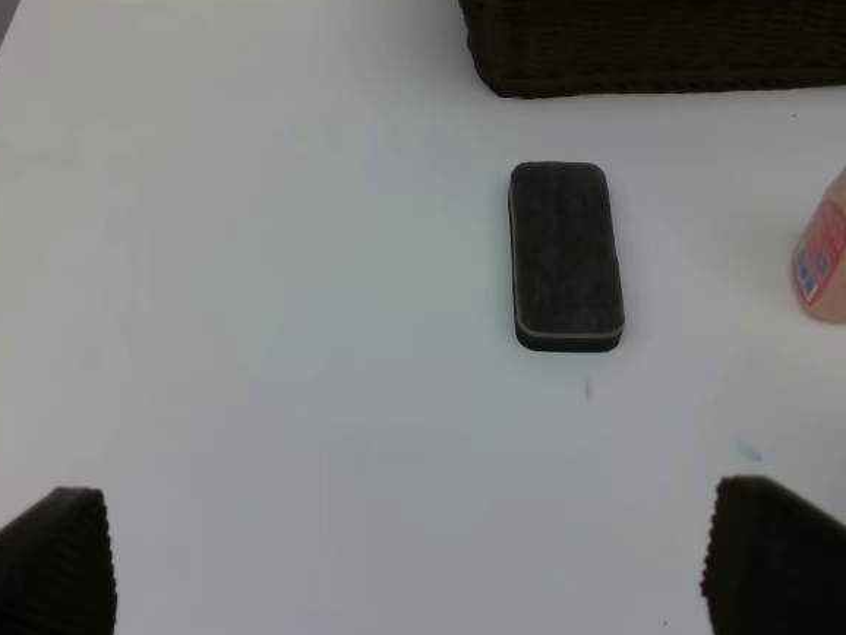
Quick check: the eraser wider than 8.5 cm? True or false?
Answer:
False
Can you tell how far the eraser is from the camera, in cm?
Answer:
43.8
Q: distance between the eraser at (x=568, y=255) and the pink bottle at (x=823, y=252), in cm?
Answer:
11.3
